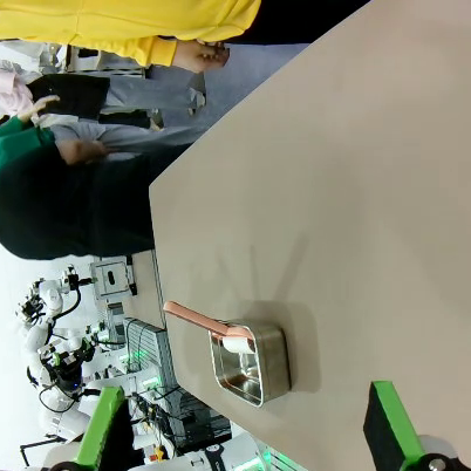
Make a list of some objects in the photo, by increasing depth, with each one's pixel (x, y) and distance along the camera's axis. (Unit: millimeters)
1. square metal container: [259, 377]; 598 mm
2. pink handled brush: [236, 339]; 661 mm

